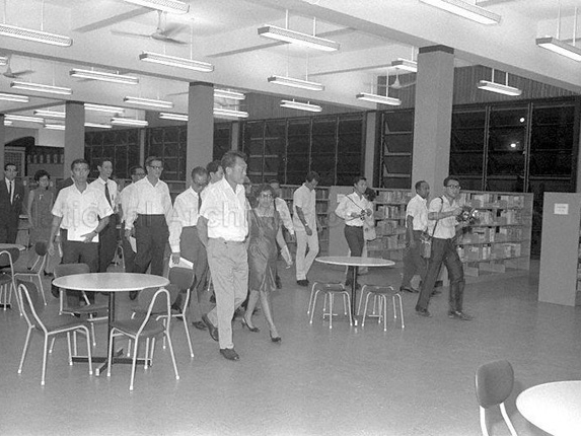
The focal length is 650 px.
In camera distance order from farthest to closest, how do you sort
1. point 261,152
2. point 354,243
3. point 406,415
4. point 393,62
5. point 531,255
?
point 261,152 > point 531,255 > point 393,62 > point 354,243 > point 406,415

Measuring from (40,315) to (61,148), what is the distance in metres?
24.0

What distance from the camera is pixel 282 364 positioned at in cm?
528

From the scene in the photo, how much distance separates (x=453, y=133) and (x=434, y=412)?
11502 millimetres

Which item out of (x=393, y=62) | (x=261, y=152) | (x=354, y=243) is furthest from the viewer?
(x=261, y=152)

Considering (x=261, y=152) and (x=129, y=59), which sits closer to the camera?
(x=129, y=59)

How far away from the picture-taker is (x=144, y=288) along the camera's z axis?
467 centimetres

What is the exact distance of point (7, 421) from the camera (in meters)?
3.81

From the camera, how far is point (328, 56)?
13.9 meters

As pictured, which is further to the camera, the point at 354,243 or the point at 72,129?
the point at 72,129

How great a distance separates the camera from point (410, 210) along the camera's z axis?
8631 mm

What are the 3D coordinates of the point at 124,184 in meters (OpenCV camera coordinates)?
(-4.77, -0.97, 18.52)

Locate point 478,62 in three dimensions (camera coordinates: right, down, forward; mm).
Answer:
(2947, -2447, 10270)

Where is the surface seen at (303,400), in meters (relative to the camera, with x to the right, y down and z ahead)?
(0.09, 1.24, 4.43)

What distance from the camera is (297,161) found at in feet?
60.0

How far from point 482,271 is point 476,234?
38.0 inches

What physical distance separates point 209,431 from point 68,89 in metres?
11.8

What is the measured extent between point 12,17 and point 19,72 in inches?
137

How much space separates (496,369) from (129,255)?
6.01m

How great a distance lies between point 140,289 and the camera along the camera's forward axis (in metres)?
4.69

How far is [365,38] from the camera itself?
1217 cm

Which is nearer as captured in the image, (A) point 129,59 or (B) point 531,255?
(A) point 129,59

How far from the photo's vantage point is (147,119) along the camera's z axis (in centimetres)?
2240
